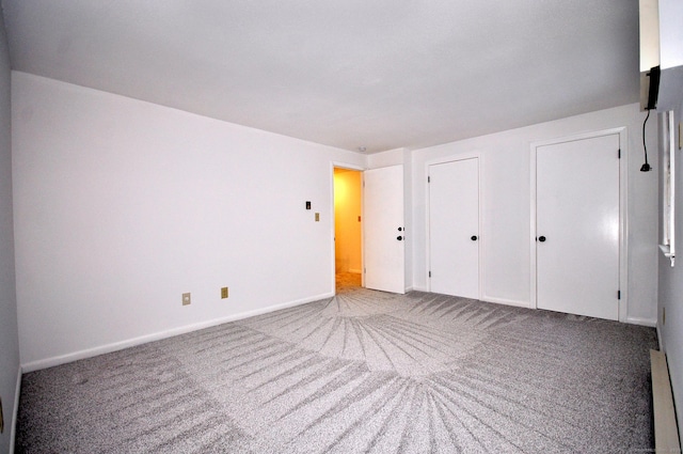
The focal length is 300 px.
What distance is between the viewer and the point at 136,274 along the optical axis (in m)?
2.78

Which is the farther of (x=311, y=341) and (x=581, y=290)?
(x=581, y=290)

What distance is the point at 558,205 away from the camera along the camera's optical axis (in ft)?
11.6

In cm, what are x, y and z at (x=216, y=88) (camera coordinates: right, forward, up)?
(-105, 255, 116)

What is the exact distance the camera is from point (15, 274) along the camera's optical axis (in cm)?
221

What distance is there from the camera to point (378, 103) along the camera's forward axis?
2.88 metres

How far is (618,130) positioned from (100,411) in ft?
16.4

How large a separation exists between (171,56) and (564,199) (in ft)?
13.4

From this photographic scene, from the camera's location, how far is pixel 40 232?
2340 millimetres

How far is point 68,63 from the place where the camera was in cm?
215

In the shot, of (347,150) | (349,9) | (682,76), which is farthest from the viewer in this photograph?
(347,150)

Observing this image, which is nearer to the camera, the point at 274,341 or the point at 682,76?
the point at 682,76

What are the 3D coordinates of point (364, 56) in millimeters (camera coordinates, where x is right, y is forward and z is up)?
(156, 2064, 1158)

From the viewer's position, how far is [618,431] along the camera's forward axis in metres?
1.57

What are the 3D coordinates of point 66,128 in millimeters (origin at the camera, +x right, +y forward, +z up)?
(-2218, 2457, 792)

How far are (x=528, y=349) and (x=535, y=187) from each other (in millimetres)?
2050

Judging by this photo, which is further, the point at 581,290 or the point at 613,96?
the point at 581,290

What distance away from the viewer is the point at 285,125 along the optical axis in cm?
354

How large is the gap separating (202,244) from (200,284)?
1.40 ft

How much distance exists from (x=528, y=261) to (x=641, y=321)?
3.71 feet

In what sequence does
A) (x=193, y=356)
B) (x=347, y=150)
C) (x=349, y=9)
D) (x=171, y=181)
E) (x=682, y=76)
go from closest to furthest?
(x=682, y=76)
(x=349, y=9)
(x=193, y=356)
(x=171, y=181)
(x=347, y=150)

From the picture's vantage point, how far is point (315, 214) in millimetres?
4348

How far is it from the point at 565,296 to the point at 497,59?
2.85 m
